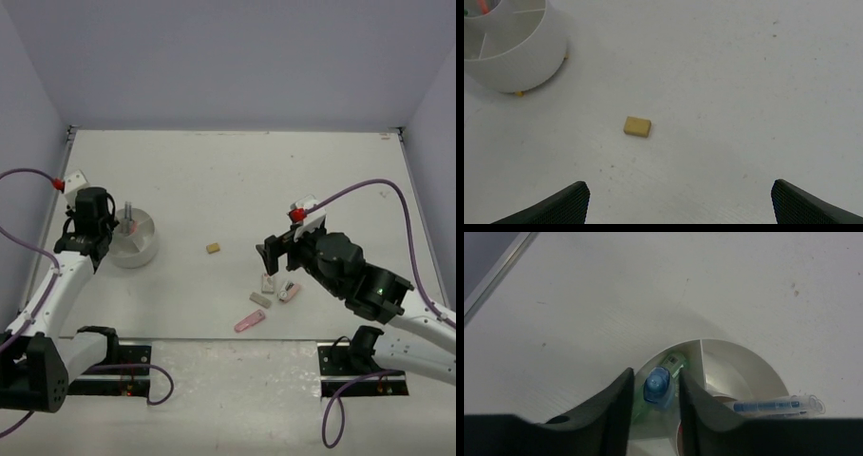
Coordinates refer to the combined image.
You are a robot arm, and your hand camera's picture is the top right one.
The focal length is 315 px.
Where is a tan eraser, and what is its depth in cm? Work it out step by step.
Location: (637, 126)
Endpoints: (624, 124), (650, 129)
Apparent span = sqrt((650 - 624)**2 + (129 - 124)**2) = 26 px
Actual span ~ 3.6 cm
Distance from the camera = focal length * actual span / apparent span = 315 * 3.6 / 26 = 43.6 cm
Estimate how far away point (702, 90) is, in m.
0.447
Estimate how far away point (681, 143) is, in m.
0.415
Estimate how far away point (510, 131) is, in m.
0.437
